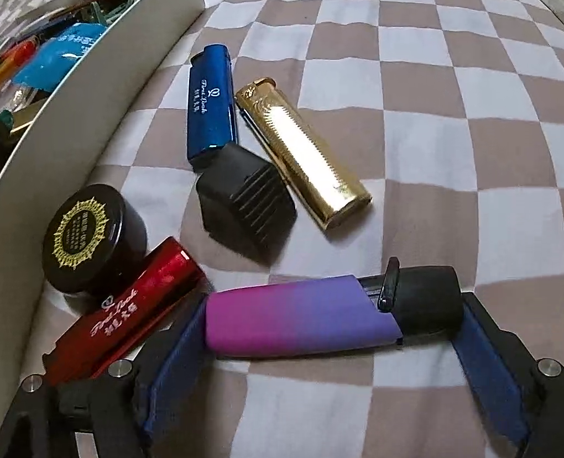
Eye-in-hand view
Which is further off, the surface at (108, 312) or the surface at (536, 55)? The surface at (536, 55).
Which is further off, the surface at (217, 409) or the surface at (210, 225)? The surface at (210, 225).
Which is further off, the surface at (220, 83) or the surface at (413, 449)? The surface at (220, 83).
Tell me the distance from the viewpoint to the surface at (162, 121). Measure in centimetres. Around 14.9 centimetres.
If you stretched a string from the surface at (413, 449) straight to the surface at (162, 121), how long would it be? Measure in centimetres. Around 16.3 centimetres.
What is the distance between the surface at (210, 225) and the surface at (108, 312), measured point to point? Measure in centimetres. Around 4.8 centimetres.
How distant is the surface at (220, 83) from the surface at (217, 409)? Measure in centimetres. Around 12.9 centimetres.
